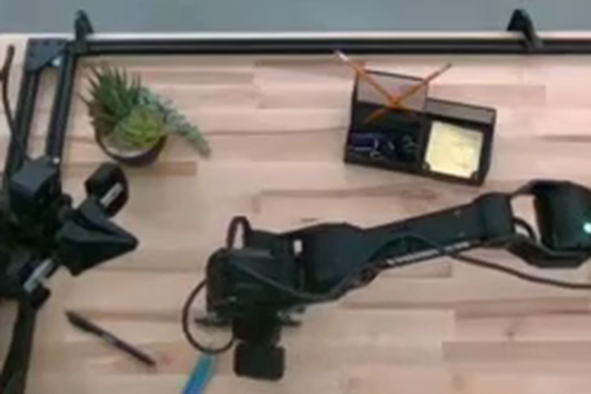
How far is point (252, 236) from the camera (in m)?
0.981
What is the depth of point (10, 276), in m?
0.740
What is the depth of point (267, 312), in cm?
91.0
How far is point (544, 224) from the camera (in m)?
0.773
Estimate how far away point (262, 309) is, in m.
0.912
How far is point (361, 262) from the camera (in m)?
0.791
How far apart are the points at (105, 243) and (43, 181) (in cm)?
8.9
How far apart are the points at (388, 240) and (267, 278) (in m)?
0.145
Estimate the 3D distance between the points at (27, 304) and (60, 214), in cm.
10.6
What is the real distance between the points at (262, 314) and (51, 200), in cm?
28.4
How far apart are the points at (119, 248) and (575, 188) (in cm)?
47.7
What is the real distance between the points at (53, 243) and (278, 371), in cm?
31.0
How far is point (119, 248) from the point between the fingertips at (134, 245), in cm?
1.5
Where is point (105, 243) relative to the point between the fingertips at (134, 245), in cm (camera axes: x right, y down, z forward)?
-2.9, -0.3, -0.4
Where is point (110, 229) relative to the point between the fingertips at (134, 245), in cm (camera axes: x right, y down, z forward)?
-2.8, -1.6, 1.1
